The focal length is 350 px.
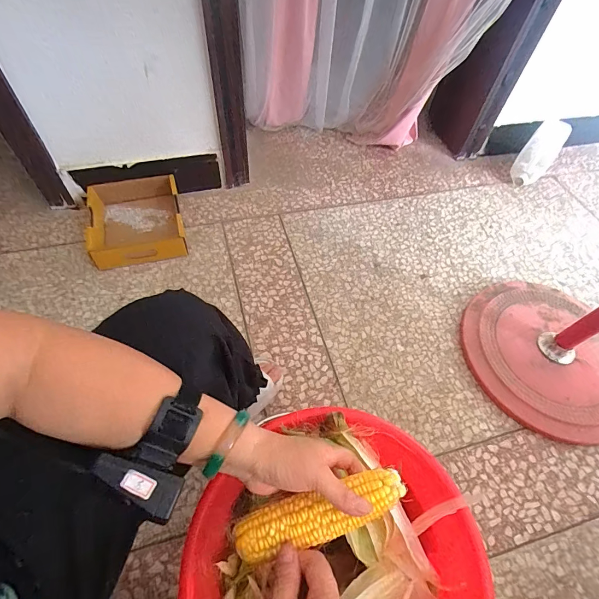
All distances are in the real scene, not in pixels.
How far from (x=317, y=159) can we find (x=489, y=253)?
62.6 cm

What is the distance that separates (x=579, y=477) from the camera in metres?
0.703

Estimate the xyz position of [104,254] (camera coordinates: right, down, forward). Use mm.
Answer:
(-502, -116, 896)

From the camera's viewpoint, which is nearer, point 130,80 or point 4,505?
point 4,505

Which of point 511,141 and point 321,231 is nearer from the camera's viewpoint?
point 321,231

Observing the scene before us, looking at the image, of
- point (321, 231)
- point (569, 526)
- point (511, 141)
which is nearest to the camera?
point (569, 526)

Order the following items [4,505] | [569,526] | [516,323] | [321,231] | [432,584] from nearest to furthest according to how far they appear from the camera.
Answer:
[4,505] < [432,584] < [569,526] < [516,323] < [321,231]

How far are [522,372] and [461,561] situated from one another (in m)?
0.520

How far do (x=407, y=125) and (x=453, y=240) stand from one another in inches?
15.50

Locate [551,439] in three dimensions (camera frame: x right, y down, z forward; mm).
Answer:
(534, 297, 738)

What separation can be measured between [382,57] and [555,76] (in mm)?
534

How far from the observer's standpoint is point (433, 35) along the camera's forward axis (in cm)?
95.8

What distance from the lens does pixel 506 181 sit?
1.183 m

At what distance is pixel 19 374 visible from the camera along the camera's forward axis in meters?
0.245

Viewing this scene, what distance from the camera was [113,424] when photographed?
274 mm

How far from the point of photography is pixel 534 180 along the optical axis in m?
1.158

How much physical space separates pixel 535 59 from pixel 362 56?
48.4cm

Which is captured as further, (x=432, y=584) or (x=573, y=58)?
(x=573, y=58)

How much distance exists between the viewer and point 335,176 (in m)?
1.153

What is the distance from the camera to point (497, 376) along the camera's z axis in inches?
31.49

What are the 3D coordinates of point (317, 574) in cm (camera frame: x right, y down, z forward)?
(1.5, 22.4, 28.3)

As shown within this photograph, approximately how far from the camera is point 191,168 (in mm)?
1003

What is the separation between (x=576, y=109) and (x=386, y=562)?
149.8 centimetres
